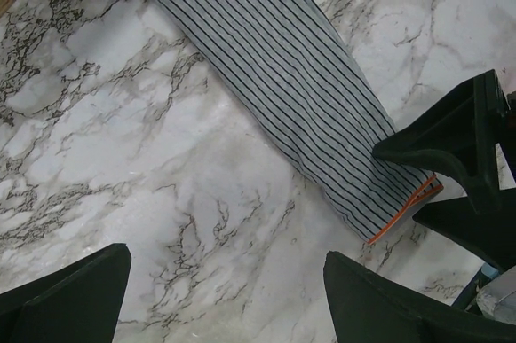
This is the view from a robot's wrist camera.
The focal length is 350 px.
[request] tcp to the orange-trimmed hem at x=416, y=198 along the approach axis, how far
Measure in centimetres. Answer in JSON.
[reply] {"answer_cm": 10.8}
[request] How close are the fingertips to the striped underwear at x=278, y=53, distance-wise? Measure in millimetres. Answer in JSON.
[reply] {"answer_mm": 196}
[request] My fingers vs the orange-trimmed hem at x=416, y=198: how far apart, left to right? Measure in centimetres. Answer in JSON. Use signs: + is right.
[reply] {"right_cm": 15.2}
